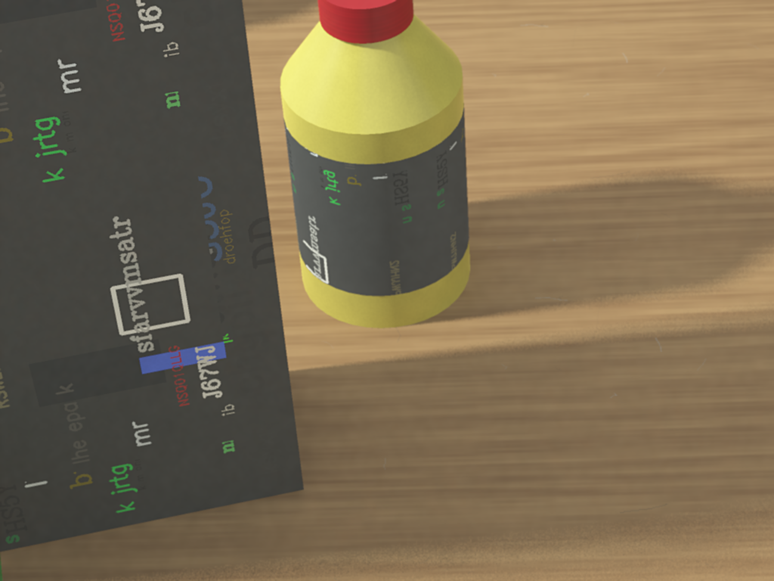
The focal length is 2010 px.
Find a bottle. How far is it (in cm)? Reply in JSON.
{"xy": [378, 164], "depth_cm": 63.9}
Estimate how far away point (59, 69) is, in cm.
51.1
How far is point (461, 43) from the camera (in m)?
0.807
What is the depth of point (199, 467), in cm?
61.7
